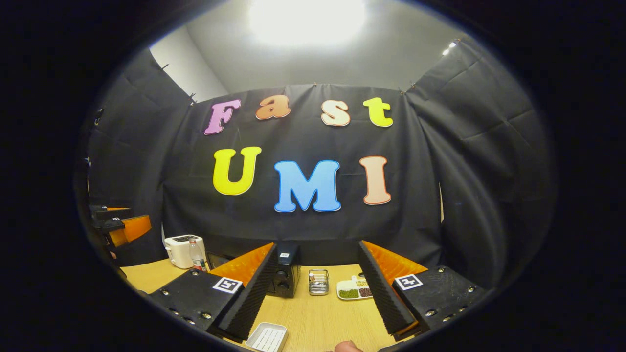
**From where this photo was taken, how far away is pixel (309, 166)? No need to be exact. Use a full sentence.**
The photo places pixel (309, 166) at a depth of 82cm.

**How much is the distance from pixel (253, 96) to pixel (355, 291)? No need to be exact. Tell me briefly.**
Straight-line distance, pixel (253, 96) to pixel (355, 291): 145cm.

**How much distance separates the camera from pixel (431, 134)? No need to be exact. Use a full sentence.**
Judging by eye, pixel (431, 134) is 74cm from the camera.

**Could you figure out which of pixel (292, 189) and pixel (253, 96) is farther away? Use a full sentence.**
Comparing pixel (292, 189) with pixel (253, 96), the object at greater depth is pixel (253, 96).

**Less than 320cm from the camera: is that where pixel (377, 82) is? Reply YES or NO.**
YES

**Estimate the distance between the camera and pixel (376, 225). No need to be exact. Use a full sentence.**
Relative to the camera, pixel (376, 225) sits at a depth of 74cm.

